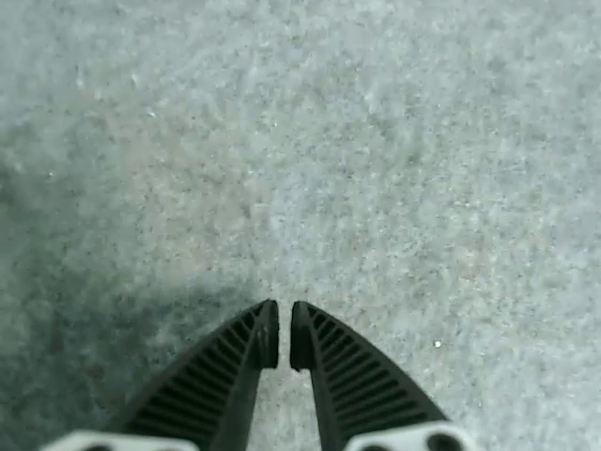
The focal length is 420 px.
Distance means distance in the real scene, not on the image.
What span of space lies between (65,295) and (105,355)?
0.083 feet

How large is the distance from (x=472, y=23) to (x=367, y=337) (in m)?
0.144

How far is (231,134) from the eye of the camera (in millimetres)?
166

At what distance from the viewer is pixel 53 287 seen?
0.147 metres

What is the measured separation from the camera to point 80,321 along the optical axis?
0.474ft

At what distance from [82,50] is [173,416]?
15.5cm

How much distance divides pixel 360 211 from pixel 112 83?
0.361 feet

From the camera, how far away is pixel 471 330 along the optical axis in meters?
0.153

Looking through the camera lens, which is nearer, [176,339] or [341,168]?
[176,339]

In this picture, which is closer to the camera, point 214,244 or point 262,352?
point 262,352

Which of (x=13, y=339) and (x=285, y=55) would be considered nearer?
(x=13, y=339)

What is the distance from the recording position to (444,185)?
0.166 meters

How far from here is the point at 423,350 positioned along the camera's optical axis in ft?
0.494

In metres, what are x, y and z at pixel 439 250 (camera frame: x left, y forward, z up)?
(-0.048, 0.160, -0.009)

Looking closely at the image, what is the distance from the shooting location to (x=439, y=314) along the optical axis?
154mm

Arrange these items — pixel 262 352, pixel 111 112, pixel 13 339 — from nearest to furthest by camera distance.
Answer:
pixel 262 352 < pixel 13 339 < pixel 111 112

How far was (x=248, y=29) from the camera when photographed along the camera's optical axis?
0.587ft

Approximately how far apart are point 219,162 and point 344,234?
0.055 metres

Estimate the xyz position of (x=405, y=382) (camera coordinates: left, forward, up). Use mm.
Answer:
(-20, 89, -33)

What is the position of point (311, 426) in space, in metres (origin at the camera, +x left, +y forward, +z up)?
(0.000, 0.142, -0.067)

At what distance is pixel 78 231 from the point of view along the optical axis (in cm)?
15.2

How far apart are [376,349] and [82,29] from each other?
6.76 inches

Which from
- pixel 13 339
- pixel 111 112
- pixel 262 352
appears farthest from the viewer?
pixel 111 112
